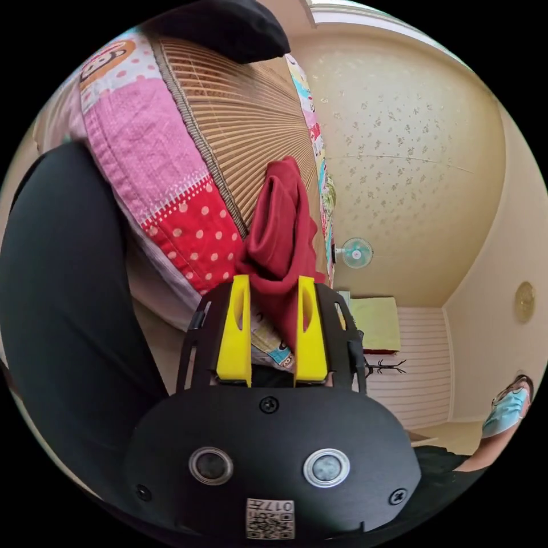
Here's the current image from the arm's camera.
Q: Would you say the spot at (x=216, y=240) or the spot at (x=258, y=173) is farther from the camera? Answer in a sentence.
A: The spot at (x=258, y=173) is further.
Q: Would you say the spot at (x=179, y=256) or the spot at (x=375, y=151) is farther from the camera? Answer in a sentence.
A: The spot at (x=375, y=151) is further.
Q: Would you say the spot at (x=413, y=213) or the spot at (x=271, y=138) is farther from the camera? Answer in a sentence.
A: The spot at (x=413, y=213) is further.
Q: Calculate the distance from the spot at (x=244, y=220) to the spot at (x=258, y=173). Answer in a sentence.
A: My estimate is 4.1 in.
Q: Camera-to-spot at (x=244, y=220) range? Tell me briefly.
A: Approximately 8.2 in.
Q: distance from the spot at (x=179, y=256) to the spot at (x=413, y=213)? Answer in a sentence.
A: The distance is about 97.8 in.
